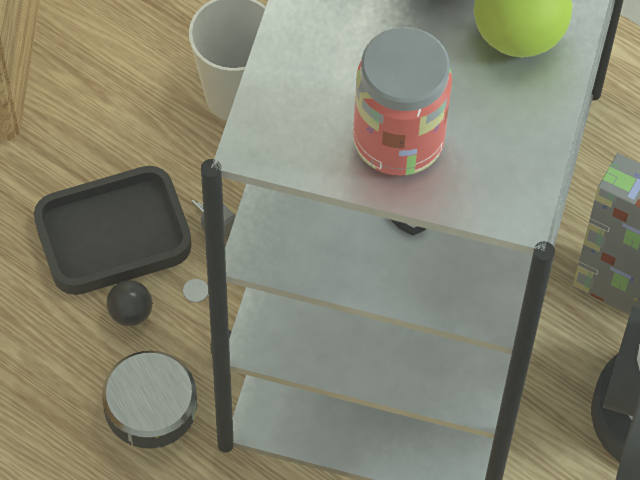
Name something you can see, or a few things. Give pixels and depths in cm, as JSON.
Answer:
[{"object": "coin", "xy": [195, 290], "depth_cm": 216.5}, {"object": "ball", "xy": [129, 303], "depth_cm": 211.5}]

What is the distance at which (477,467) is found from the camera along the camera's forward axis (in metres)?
2.079

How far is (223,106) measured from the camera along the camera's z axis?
7.298 ft

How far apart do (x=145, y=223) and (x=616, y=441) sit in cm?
49.0

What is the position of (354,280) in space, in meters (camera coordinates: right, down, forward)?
(0.027, 0.031, 1.790)

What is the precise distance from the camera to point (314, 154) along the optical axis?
64.94 inches

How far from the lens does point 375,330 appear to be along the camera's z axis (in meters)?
1.955

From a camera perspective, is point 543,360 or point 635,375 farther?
point 543,360

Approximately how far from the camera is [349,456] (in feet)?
6.830

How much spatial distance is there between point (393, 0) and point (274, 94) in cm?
12.0

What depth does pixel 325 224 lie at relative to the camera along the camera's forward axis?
181.2cm

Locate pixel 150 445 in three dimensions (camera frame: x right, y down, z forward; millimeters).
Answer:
(-152, 185, 2082)

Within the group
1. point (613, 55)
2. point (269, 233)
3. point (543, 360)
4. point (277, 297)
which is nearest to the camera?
point (269, 233)

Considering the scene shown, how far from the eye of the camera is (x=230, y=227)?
218.4cm

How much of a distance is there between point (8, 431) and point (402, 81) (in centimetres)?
69.6

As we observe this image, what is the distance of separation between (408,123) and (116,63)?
0.762 meters

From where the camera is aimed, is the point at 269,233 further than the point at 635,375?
No

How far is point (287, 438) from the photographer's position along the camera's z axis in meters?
2.089
